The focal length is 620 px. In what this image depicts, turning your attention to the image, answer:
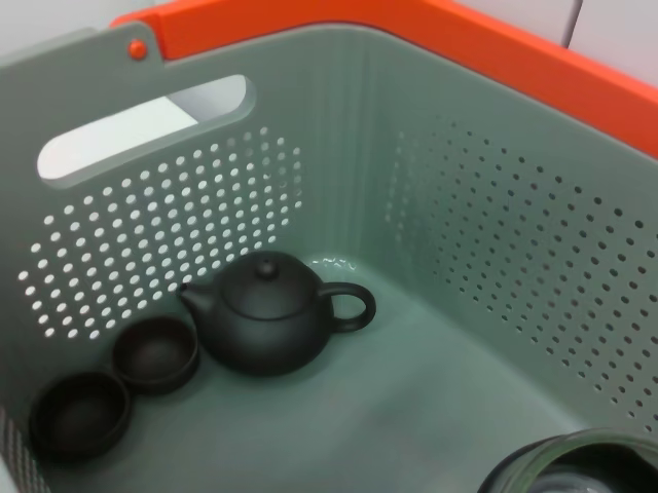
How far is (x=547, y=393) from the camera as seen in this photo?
1.225 ft

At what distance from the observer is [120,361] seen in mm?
352

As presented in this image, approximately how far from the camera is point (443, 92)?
1.042 ft

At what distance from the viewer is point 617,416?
345mm

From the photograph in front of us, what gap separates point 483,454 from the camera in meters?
0.348

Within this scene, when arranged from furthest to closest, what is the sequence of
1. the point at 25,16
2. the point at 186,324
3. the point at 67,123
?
1. the point at 25,16
2. the point at 186,324
3. the point at 67,123

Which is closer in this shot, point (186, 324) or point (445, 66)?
point (445, 66)

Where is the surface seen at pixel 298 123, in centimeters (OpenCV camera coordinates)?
(-2.1, -7.2, 35.8)

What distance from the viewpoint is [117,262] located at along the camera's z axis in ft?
1.098

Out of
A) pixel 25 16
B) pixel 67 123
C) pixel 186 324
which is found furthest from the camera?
pixel 25 16

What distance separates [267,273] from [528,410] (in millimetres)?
173

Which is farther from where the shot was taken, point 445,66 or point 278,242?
point 278,242

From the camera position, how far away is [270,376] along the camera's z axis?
0.362 meters

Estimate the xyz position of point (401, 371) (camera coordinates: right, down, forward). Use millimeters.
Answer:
(41, 76, 385)

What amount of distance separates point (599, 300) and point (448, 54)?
5.66 inches

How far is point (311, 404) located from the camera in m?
0.366

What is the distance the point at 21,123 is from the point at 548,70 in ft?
0.741

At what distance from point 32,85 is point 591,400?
322mm

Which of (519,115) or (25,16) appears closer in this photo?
(519,115)

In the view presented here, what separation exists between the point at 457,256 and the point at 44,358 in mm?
236

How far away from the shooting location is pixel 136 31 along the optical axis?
0.278m

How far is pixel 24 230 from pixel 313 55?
167 mm

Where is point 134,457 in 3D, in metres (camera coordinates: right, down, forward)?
(-0.108, 0.112, 0.336)
